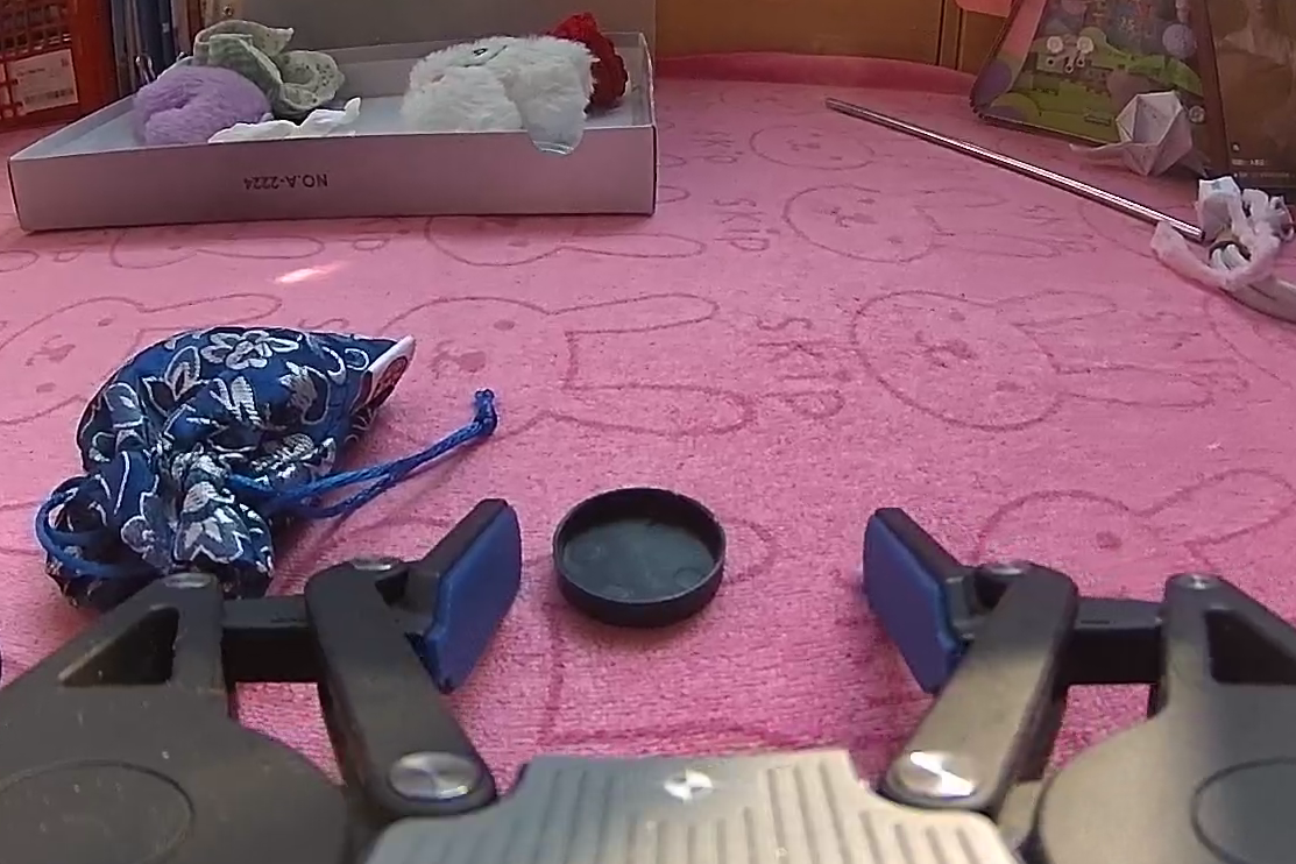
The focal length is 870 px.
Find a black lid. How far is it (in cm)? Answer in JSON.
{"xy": [639, 556], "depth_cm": 16.2}
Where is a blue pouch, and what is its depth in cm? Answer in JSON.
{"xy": [224, 439], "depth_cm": 15.2}
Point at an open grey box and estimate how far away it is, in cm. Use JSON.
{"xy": [328, 181], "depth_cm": 31.4}
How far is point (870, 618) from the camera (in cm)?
15.3
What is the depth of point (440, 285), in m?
0.274
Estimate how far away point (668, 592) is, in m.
0.154
